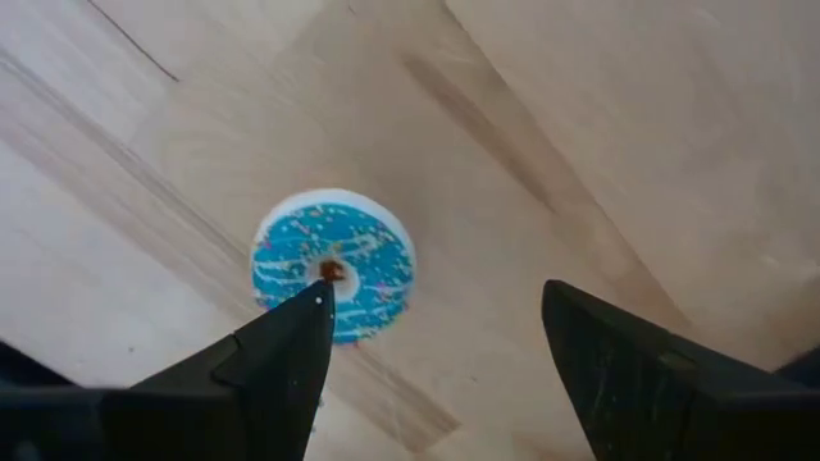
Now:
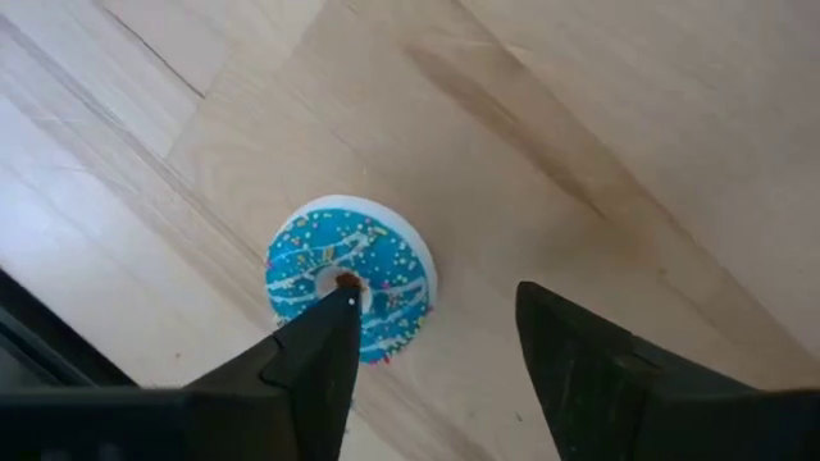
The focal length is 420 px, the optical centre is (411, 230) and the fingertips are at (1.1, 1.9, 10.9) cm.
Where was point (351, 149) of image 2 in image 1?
[339, 145]
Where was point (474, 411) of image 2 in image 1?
[437, 377]
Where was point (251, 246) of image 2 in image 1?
[225, 235]
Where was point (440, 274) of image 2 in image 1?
[420, 269]
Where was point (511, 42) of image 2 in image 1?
[499, 64]
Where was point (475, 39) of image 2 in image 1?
[467, 56]
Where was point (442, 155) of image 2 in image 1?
[427, 157]
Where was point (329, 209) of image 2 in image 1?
[339, 205]
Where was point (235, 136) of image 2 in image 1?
[213, 124]
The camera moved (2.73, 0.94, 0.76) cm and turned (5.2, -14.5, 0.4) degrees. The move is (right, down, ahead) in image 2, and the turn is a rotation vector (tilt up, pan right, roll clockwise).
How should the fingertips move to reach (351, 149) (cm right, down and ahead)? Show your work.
In image 1: (339, 145)
Lens distortion: small
With the camera's turn undone = (339, 145) rotated by (-5.2, 14.5, -0.4) degrees = (446, 185)
Parallax in x = 446 - 351 = 95 px
Pixels from centre = 446 - 411 = 35 px
Depth = (focal length * move right - pixels from centre * move ahead) / parallax = (420 * 2.73 - 35 * 0.76) / 95 = (1146.6 - 26.6) / 95 = 1120 / 95 = 11.8 cm
Right of the camera = (x - centre x) * depth / focal length = (351 - 411) * 11.8 / 420 = -1.7 cm
Down from the camera = (y - centre y) * depth / focal length = (149 - 230) * 11.8 / 420 = -2.3 cm
Offset = (right, down, depth) - fingertips = (-1.7, -2.3, 11.8) - (1.1, 1.9, 10.9) = (-2.8, -4.2, 0.9) cm
If I closed now, would that point be between the fingertips? no
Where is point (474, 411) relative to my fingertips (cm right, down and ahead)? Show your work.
In image 1: (437, 377)
Lens distortion: small
With the camera's turn undone = (437, 377) rotated by (-5.2, 14.5, -0.4) degrees = (552, 430)
Parallax in x = 552 - 474 = 78 px
Pixels from centre = 552 - 411 = 141 px
Depth = (focal length * move right - pixels from centre * move ahead) / parallax = (420 * 2.73 - 141 * 0.76) / 78 = (1146.6 - 107.16) / 78 = 1039.44 / 78 = 13.3 cm
Right of the camera = (x - centre x) * depth / focal length = (474 - 411) * 13.3 / 420 = 2.0 cm
Down from the camera = (y - centre y) * depth / focal length = (411 - 230) * 13.3 / 420 = 5.7 cm
Offset = (right, down, depth) - fingertips = (2.0, 5.7, 13.3) - (1.1, 1.9, 10.9) = (0.9, 3.8, 2.4) cm
If I closed now, would that point be between the fingertips? no
